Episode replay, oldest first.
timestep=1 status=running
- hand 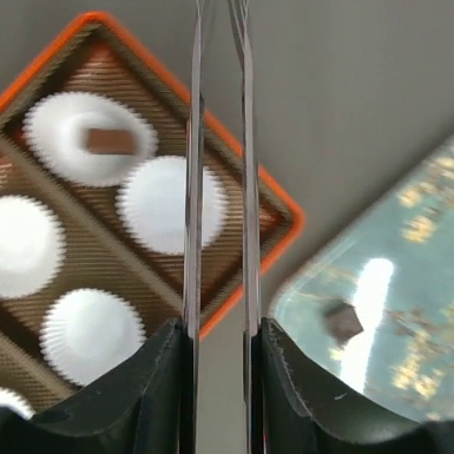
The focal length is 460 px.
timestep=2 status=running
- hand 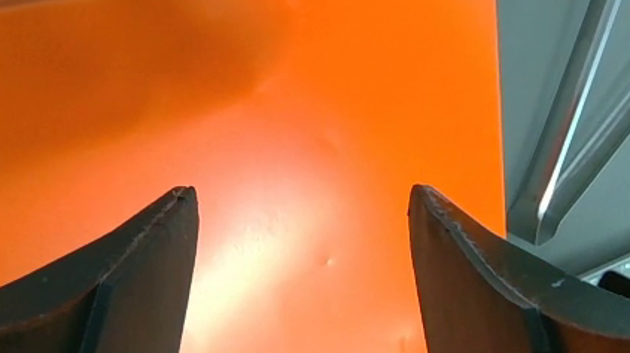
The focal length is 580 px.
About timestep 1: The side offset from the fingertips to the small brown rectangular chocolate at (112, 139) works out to 3 inches to the left.
